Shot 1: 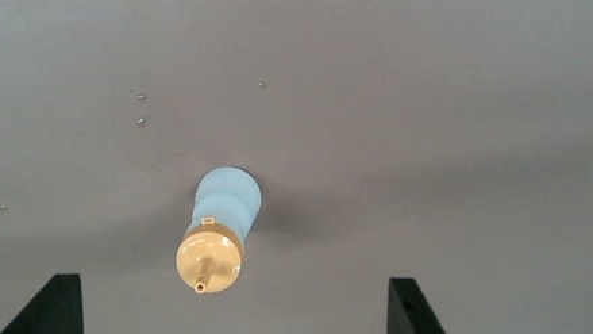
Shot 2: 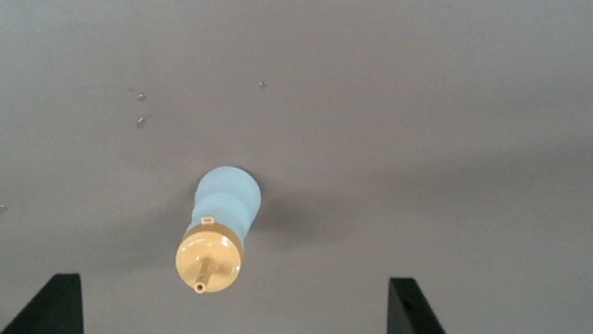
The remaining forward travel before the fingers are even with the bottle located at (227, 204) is 30.8 cm.
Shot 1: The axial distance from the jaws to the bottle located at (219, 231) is 25.2 cm.
